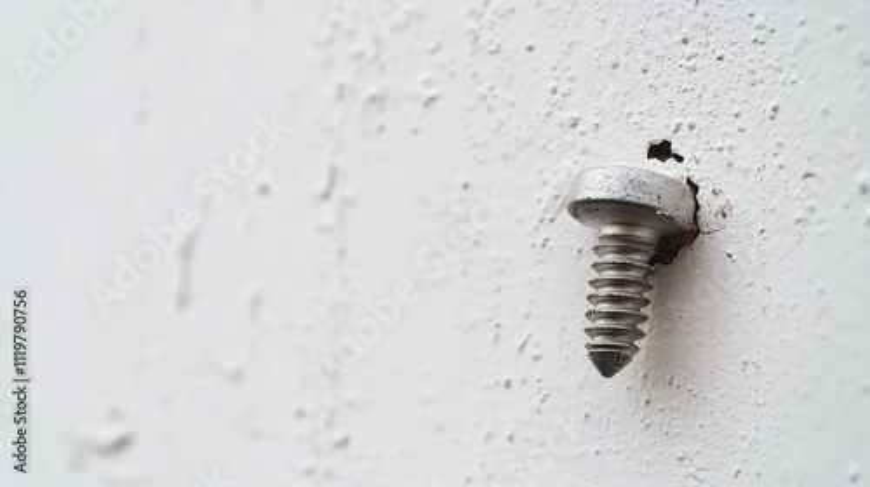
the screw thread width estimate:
0.007 m
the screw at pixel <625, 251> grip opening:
0.014 m
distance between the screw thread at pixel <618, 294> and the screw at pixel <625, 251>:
0.005 m
